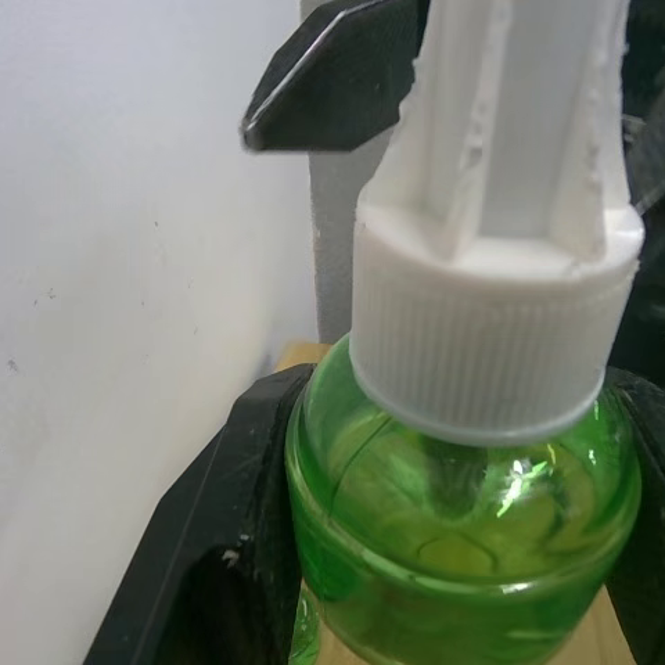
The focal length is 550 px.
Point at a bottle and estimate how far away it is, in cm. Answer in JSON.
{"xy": [463, 467], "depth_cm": 5.9}
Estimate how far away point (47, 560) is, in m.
0.245
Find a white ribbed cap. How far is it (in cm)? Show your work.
Location: (499, 229)
Opposite edges: (358, 214), (641, 226)
Size in the image = sqrt((641 - 358)^2 + (226 - 214)^2) = 283 px
Real size ≈ 2.9 cm
Distance from the camera = focal length * real size / size in the image = 550 * 2.9 / 283 = 5.6 cm
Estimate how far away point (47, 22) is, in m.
0.232
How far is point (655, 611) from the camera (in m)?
0.064
